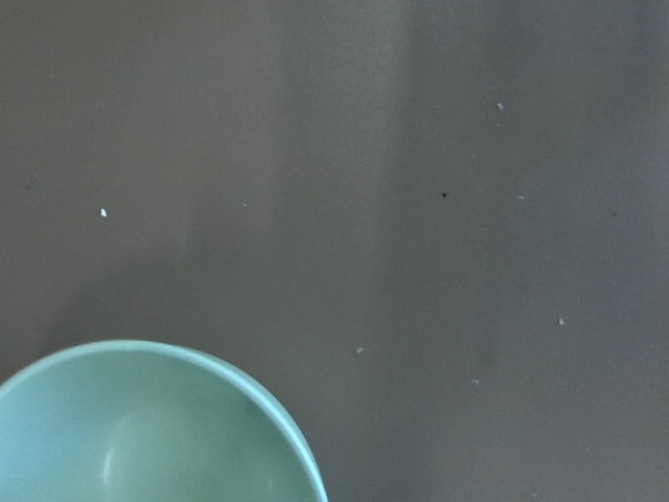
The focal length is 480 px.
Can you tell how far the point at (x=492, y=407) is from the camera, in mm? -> Around 201 mm
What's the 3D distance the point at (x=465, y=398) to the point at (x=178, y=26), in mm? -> Around 203 mm
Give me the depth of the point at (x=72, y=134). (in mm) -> Around 215 mm
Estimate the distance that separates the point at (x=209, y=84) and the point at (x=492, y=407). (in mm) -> Around 184 mm
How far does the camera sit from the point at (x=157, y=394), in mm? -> Around 198 mm
